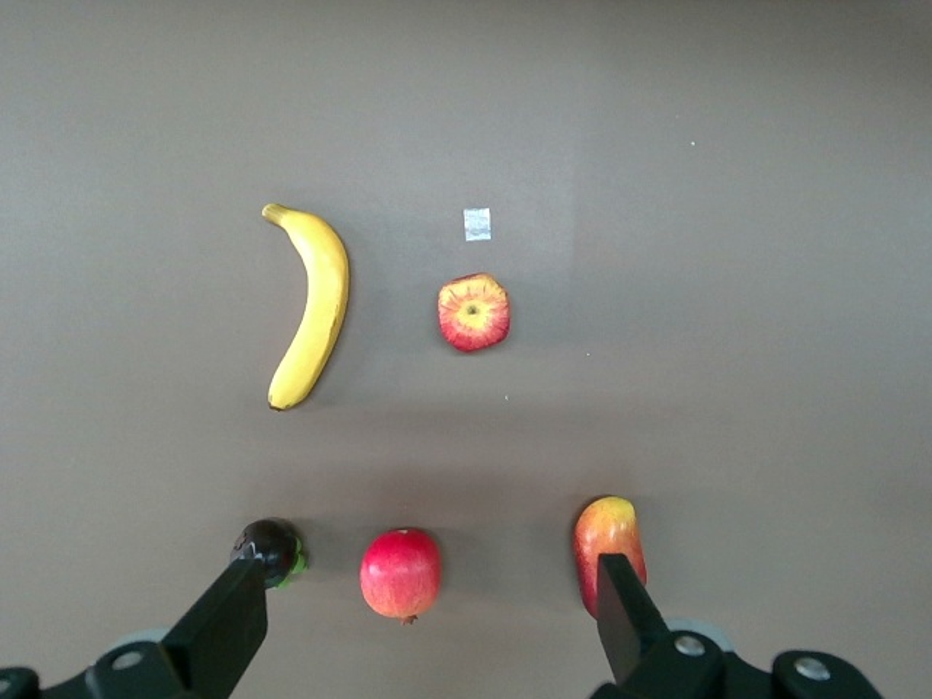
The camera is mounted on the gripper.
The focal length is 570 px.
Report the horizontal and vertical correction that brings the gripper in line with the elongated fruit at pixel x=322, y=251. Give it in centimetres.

Left by 12.3 cm; up by 12.6 cm

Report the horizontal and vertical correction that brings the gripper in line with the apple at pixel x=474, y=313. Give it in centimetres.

Right by 1.3 cm; up by 7.0 cm

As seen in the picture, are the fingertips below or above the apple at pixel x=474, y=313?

Below

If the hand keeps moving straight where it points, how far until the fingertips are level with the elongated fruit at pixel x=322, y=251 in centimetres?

35.4 cm

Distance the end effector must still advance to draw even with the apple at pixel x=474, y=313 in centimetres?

32.6 cm

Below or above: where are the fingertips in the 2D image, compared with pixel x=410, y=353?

Below

